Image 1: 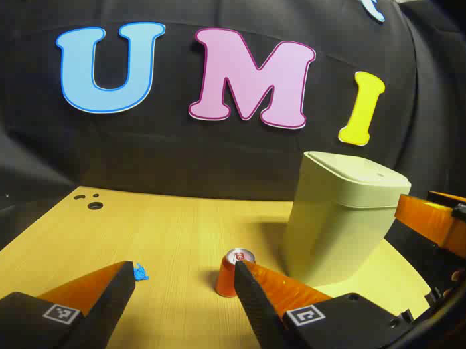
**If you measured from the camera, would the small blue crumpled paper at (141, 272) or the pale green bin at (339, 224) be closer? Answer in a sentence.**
It's the pale green bin.

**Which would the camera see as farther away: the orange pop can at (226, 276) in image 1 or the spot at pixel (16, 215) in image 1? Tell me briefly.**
The spot at pixel (16, 215) in image 1, I'd say.

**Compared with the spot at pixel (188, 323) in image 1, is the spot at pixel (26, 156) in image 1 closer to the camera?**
nope

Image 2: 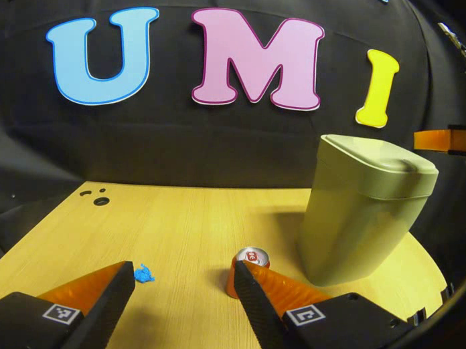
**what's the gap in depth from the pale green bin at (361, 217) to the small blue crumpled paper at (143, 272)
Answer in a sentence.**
I'd say 7.5 centimeters.

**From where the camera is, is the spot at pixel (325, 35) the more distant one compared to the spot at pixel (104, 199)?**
nope

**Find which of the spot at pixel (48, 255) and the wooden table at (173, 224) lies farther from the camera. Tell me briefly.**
The wooden table at (173, 224).

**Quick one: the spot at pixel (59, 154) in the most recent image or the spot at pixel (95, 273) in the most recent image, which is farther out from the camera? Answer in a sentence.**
The spot at pixel (59, 154) in the most recent image is further away.

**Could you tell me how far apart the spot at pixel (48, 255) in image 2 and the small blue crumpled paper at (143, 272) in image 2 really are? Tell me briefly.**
About 25.0 centimeters apart.

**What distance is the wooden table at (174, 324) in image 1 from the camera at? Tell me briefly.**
27.9 centimeters.

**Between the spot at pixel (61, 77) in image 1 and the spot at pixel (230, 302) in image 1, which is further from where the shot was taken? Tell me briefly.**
The spot at pixel (61, 77) in image 1, I'd say.

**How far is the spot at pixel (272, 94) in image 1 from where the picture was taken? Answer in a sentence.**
The depth is 58.6 centimeters.

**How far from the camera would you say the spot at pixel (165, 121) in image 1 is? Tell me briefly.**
57.5 centimeters.

